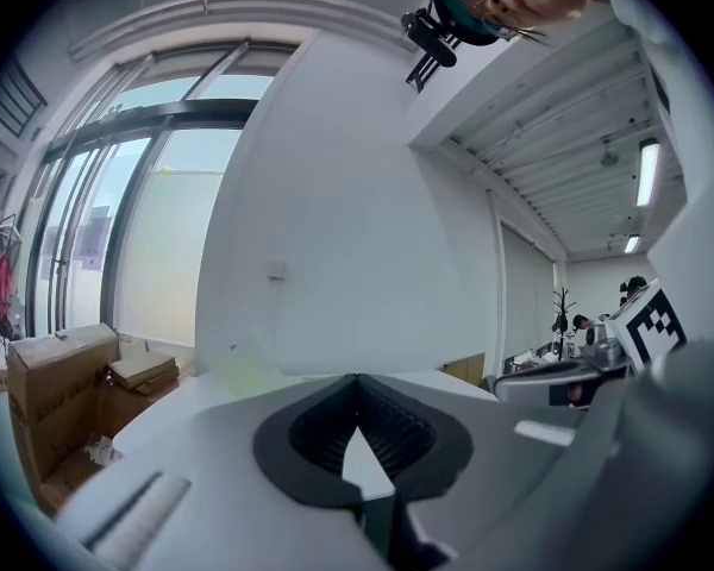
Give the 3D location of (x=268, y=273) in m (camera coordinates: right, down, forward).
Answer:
(-0.418, -0.060, 0.793)

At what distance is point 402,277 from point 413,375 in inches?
22.27

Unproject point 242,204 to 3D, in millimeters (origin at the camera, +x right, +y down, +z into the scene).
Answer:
(-588, -420, 783)

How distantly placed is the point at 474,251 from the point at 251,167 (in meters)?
1.785

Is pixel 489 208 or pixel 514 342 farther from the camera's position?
pixel 514 342

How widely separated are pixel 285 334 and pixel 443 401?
2.813 feet

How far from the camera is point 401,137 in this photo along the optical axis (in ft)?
4.116

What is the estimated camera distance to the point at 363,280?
97.8 cm

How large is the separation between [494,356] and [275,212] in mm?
2161

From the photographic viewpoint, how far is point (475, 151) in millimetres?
1473

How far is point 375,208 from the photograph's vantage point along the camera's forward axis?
1.063 m

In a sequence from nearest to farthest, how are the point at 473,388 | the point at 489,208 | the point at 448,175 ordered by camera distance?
1. the point at 473,388
2. the point at 448,175
3. the point at 489,208

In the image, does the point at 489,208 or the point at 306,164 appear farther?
the point at 489,208

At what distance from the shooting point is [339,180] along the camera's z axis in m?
0.993

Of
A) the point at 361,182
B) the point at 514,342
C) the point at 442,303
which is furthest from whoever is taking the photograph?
the point at 514,342

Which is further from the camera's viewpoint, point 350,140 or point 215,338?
point 350,140

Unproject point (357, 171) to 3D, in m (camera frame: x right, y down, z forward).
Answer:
(0.003, -0.737, 1.047)

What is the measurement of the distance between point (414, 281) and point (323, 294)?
23.08 inches

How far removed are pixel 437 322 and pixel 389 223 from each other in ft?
2.431

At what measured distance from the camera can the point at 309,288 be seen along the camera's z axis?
872 mm

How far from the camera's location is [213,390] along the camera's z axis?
0.493m

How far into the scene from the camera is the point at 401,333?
1.029m

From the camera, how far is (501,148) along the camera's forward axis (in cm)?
129.2
